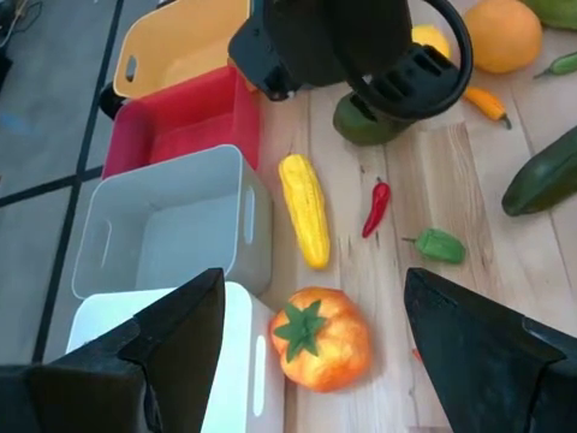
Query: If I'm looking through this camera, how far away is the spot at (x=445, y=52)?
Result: 37.5 centimeters
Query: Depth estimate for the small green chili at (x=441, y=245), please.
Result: 31.8 centimeters
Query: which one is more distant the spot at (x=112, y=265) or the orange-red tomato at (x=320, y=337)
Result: the spot at (x=112, y=265)
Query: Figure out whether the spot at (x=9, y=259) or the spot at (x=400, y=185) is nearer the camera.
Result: the spot at (x=400, y=185)
